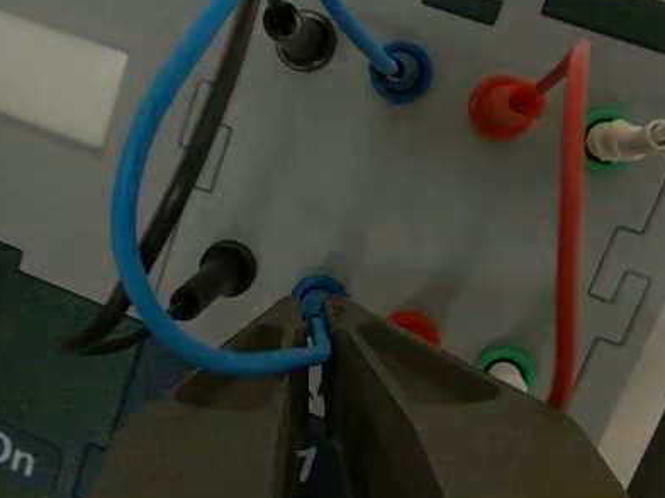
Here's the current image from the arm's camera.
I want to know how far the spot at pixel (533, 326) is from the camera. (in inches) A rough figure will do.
About 7 in.
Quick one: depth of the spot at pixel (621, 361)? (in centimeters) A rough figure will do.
About 17 cm.
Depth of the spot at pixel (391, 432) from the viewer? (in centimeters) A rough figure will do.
About 9 cm.
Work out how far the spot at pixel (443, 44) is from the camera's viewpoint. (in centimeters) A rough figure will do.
About 16 cm.
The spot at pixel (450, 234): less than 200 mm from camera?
Yes.
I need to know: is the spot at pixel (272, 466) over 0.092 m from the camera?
No.
